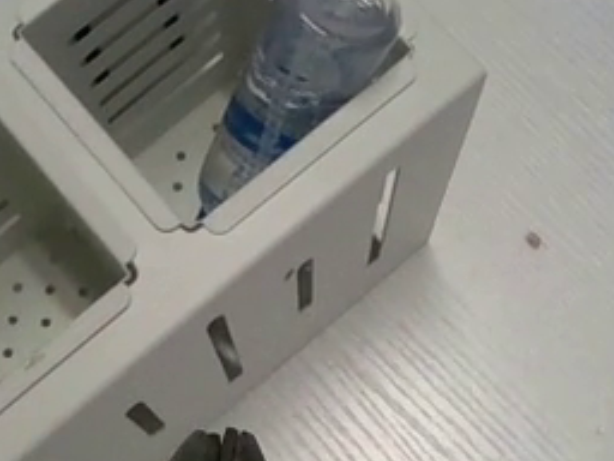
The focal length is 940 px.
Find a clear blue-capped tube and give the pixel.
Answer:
(298, 61)

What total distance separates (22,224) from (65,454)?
0.115m

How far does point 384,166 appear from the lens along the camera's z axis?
9.90 inches

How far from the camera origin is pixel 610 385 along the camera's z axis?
1.151 feet

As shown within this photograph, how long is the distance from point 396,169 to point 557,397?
0.452 feet

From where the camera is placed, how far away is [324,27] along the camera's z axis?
0.774ft

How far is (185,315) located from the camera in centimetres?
22.9

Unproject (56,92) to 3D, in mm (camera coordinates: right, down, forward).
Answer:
(-65, -35, 248)

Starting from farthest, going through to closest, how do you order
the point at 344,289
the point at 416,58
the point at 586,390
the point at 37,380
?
1. the point at 586,390
2. the point at 344,289
3. the point at 416,58
4. the point at 37,380

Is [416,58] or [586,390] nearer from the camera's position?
[416,58]

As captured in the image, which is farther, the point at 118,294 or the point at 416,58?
the point at 416,58

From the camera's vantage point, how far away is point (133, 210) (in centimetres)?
23.6

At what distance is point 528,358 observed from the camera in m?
0.354

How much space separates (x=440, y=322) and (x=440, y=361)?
1.5cm

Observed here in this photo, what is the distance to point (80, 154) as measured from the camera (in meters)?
0.241

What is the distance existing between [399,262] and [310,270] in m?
0.092

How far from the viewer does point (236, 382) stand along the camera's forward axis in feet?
1.043

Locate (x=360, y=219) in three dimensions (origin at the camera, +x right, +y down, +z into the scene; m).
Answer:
(0.015, -0.002, 0.272)
